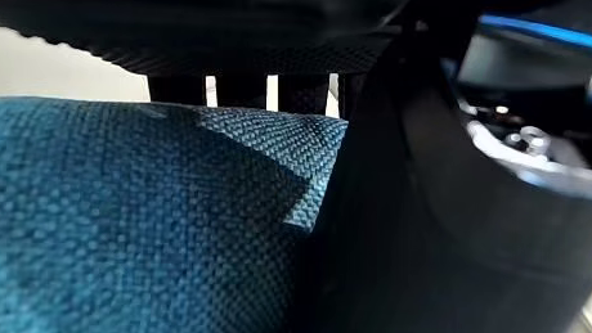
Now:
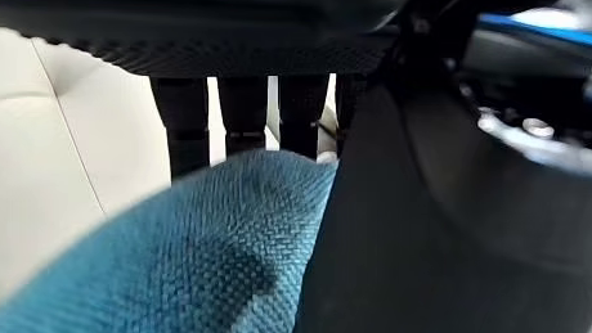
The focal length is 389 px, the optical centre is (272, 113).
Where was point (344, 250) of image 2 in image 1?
on the gripper
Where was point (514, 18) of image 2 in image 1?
moved
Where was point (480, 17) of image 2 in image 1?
on the gripper
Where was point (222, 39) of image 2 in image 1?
on the gripper
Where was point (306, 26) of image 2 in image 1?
on the gripper
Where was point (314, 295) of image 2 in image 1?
on the gripper
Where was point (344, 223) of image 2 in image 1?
on the gripper
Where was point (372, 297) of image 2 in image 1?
on the gripper
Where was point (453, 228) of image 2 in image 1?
on the gripper
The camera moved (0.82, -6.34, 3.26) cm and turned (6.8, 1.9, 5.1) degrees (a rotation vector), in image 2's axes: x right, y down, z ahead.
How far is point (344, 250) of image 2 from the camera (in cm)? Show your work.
Match in image 1: it moves with the camera, so can't triangulate
Depth ≈ 6.6 cm
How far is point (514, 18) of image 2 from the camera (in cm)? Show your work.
Match in image 1: it moved, so can't triangulate
Depth ≈ 5.6 cm
